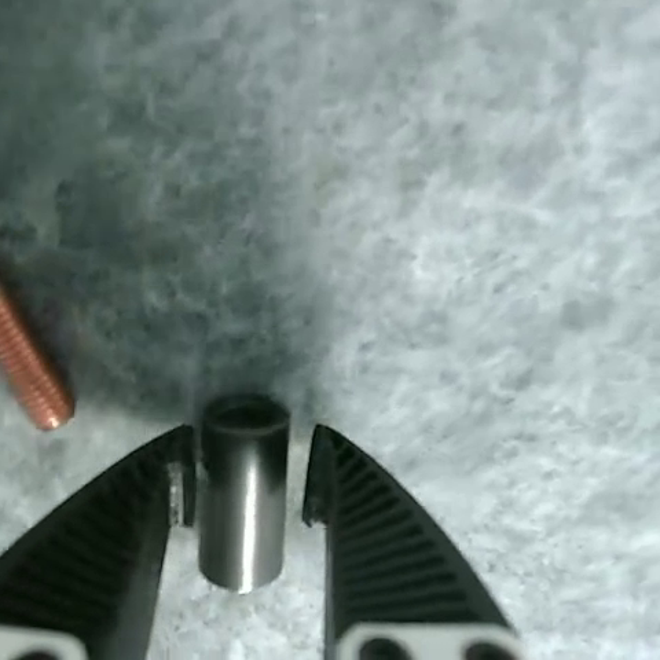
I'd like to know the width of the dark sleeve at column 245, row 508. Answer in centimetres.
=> I'd estimate 1.6 cm.
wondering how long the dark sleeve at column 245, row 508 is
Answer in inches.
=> About 1.5 in.
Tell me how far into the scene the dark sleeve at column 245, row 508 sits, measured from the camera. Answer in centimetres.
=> About 11.1 cm from the camera.
